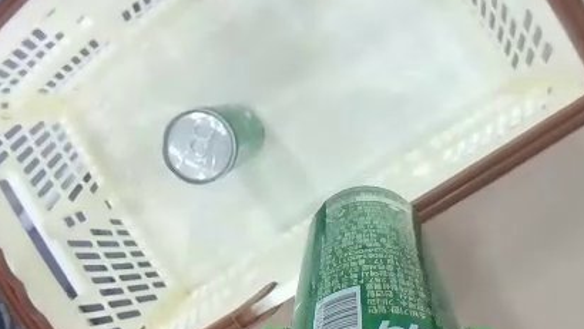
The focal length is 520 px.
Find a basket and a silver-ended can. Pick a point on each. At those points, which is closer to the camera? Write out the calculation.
Basket: at (379, 4), depth ≈ 42.9 cm
Silver-ended can: at (208, 143), depth ≈ 33.2 cm
Depths: 33.2 < 42.9
Closer to the camera: silver-ended can
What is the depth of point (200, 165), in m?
0.335
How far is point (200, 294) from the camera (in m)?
0.464
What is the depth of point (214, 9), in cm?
43.6
